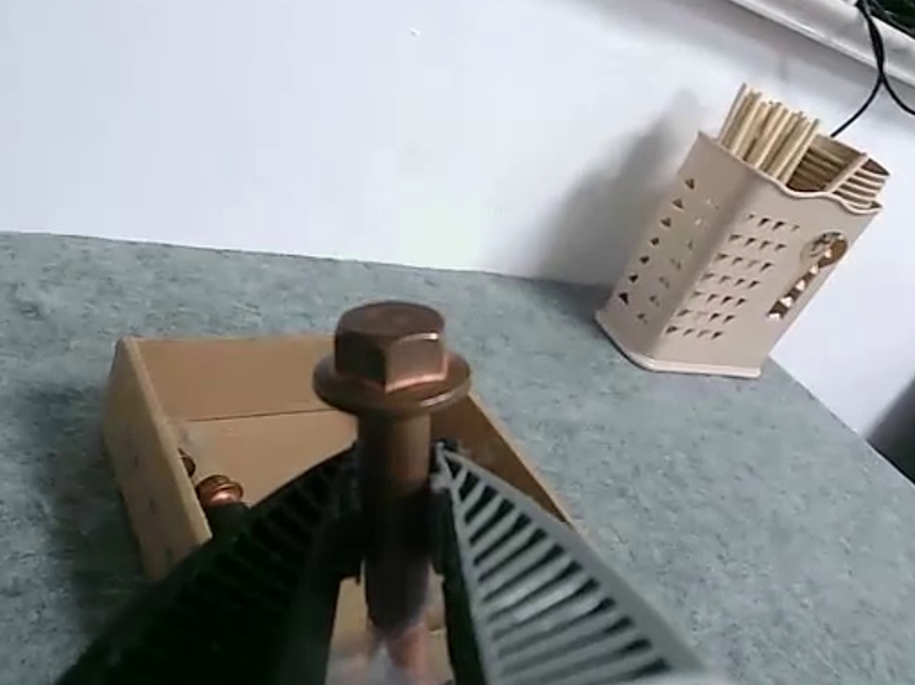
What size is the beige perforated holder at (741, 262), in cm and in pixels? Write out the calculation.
Real span ≈ 16.0 cm
Edge pixels: (675, 370), (782, 186)
Apparent span = sqrt((782 - 675)^2 + (370 - 186)^2) = 213 px
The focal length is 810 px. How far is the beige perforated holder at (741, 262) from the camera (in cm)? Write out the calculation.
Depth = focal length * real span / apparent span = 810 * 16.0 / 213 = 60.8 cm
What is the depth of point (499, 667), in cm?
8.4
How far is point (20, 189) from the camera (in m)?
0.436
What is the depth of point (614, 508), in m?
0.450
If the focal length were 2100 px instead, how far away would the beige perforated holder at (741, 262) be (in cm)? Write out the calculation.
Depth = focal length * real span / apparent span = 2100 * 16.0 / 213 = 157.7 cm
